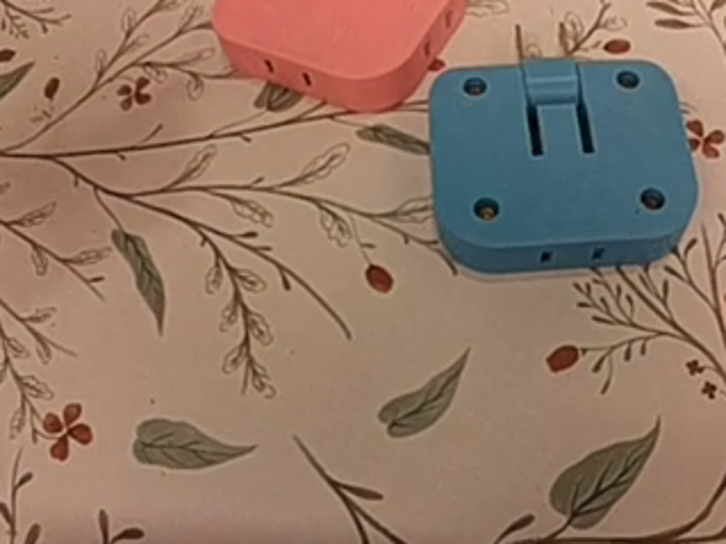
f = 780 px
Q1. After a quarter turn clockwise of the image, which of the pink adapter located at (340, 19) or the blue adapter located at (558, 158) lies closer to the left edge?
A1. The blue adapter

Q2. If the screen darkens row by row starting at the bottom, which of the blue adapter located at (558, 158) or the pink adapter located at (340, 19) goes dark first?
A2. The blue adapter

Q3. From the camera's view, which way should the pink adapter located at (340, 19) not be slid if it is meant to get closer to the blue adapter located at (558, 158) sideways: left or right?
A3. Left

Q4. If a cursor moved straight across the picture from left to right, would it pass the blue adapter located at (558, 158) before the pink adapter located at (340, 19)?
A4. No

